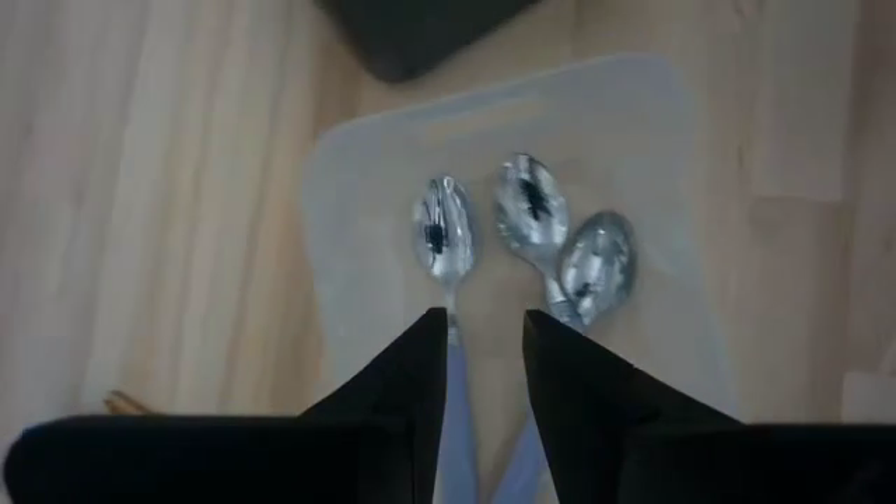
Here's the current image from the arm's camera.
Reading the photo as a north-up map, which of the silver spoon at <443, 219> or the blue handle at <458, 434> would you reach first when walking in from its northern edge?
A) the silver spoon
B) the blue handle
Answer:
A
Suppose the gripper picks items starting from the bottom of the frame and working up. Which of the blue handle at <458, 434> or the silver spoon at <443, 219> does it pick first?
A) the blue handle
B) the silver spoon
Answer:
A
